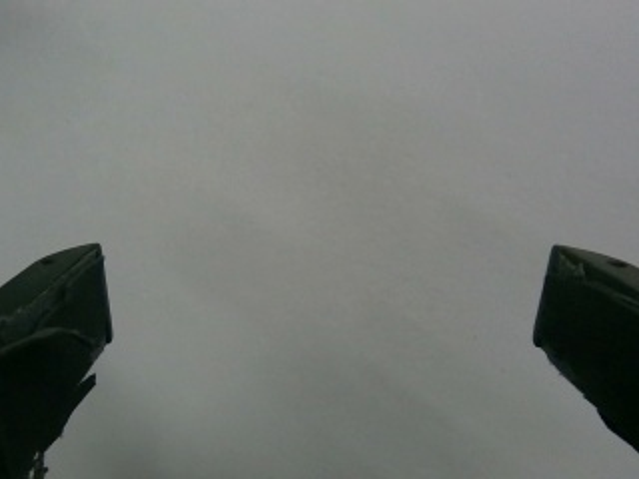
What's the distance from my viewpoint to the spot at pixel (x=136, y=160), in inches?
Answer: About 8 inches.
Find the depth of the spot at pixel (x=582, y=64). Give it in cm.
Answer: Roughly 23 centimeters.
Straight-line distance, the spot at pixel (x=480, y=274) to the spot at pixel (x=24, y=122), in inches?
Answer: I get 9 inches.
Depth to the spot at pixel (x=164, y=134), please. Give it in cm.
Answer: That's 22 centimeters.
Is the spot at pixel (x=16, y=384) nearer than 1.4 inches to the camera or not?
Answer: No
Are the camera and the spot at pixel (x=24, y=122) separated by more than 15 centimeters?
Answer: Yes
